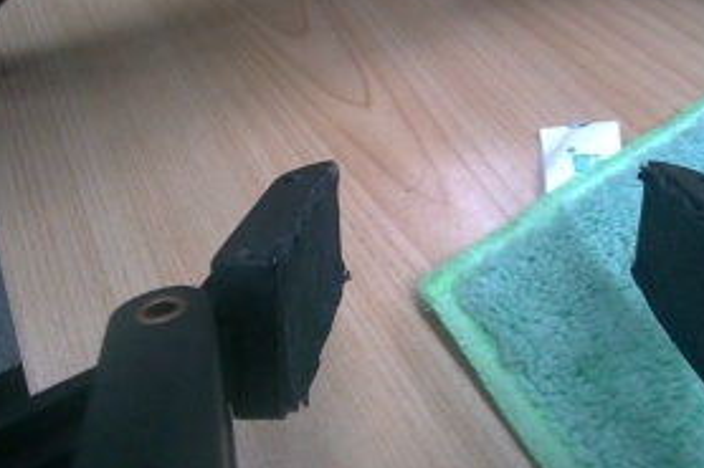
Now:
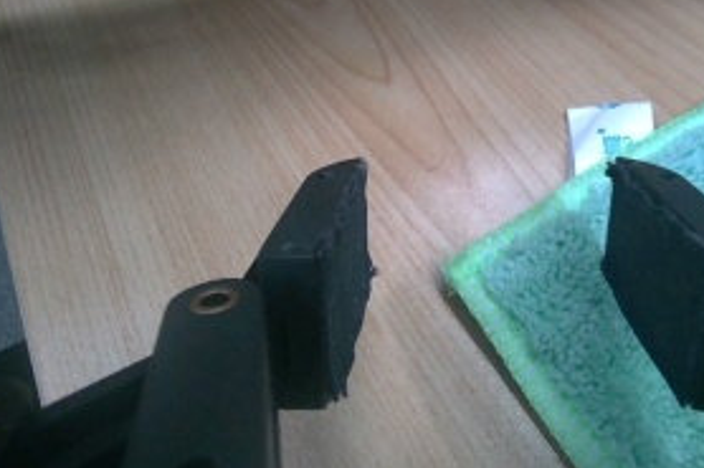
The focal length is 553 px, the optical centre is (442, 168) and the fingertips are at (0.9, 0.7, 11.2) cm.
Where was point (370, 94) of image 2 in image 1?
[352, 118]
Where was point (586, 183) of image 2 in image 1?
[555, 201]
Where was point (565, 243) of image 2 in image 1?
[535, 259]
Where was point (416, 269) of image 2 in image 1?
[395, 286]
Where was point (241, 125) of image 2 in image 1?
[228, 151]
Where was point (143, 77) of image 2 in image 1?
[133, 106]
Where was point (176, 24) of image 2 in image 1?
[164, 53]
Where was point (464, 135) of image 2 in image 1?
[441, 156]
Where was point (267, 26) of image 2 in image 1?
[251, 54]
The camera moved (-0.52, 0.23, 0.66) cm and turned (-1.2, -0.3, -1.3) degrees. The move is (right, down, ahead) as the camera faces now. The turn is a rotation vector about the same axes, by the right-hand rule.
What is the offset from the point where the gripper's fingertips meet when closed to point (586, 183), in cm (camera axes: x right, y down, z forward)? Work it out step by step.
In image 1: (555, 201)
Lens distortion: small
With the camera's turn undone = (555, 201) rotated by (1.2, 0.3, 1.3) degrees = (557, 192)
Disparity in x = 557 - 586 = -29 px
Pixels from centre = 557 - 442 = 115 px
Depth = (focal length × move right - pixels from centre × move ahead) / disparity = (553 × (-0.52) - 115 × 0.66) / (-29) = (-287.56 - 75.9) / (-29) = -363.46 / (-29) = 12.5 cm
Right of the camera = (x - centre x) × depth / focal length = (586 - 442) × 12.5 / 553 = 3.3 cm
Down from the camera = (y - centre y) × depth / focal length = (183 - 168) × 12.5 / 553 = 0.3 cm
From the fingertips = (right, down, depth) - fingertips = (3.3, 0.3, 12.5) - (0.9, 0.7, 11.2) = (2.4, -0.4, 1.3) cm
Between the fingers? maybe
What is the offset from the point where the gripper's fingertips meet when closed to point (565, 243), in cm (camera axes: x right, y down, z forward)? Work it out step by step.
In image 1: (535, 259)
Lens distortion: small
With the camera's turn undone = (535, 259) rotated by (1.2, 0.3, 1.3) degrees = (536, 249)
Disparity in x = 536 - 565 = -29 px
Pixels from centre = 536 - 442 = 94 px
Depth = (focal length × move right - pixels from centre × move ahead) / disparity = (553 × (-0.52) - 94 × 0.66) / (-29) = (-287.56 - 62.04) / (-29) = -349.6 / (-29) = 12.1 cm
Right of the camera = (x - centre x) × depth / focal length = (565 - 442) × 12.1 / 553 = 2.7 cm
Down from the camera = (y - centre y) × depth / focal length = (243 - 168) × 12.1 / 553 = 1.6 cm
From the fingertips = (right, down, depth) - fingertips = (2.7, 1.6, 12.1) - (0.9, 0.7, 11.2) = (1.8, 0.9, 0.9) cm
Between the fingers? maybe
